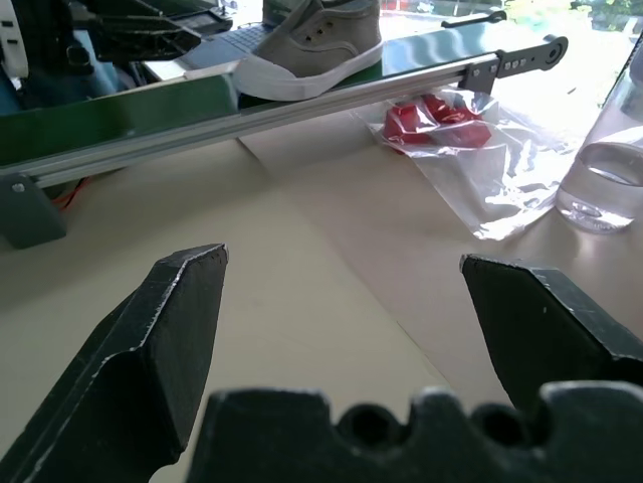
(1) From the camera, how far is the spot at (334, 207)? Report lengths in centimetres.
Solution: 34.5 centimeters
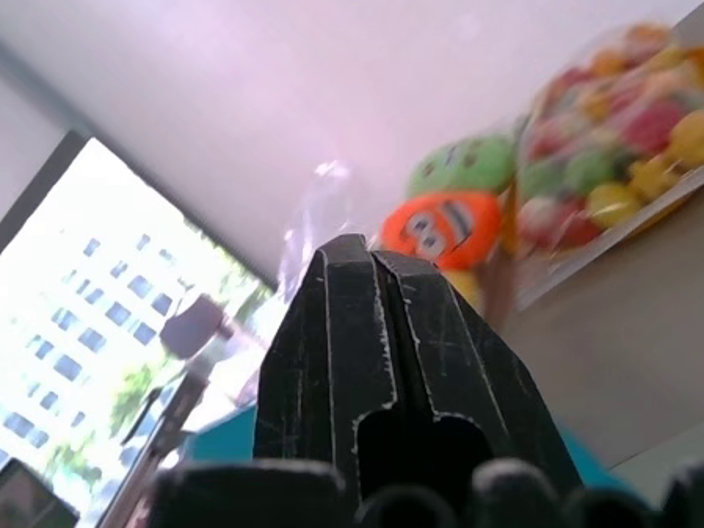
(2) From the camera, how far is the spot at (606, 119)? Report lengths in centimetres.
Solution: 37.3 centimeters
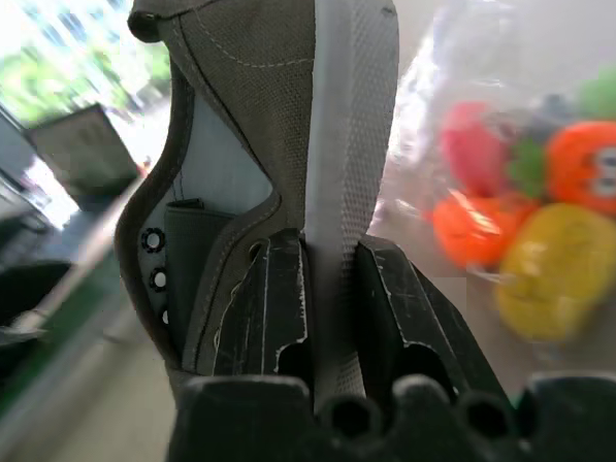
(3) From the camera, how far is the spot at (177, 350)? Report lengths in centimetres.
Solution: 15.8 centimeters
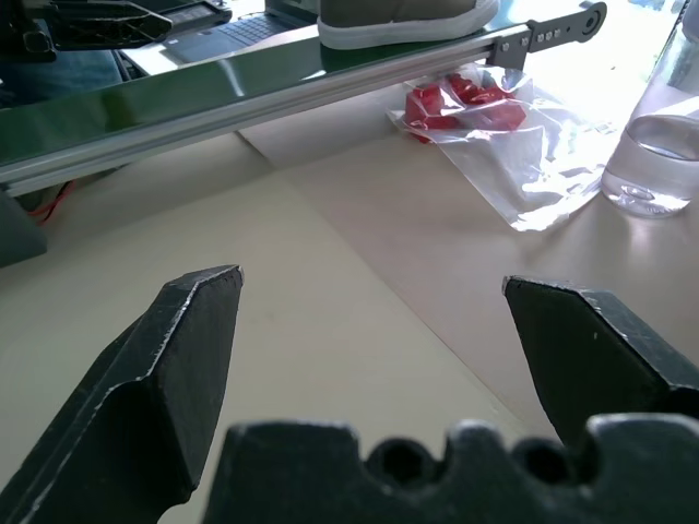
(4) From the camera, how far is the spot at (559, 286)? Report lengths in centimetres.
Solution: 8.0 centimeters
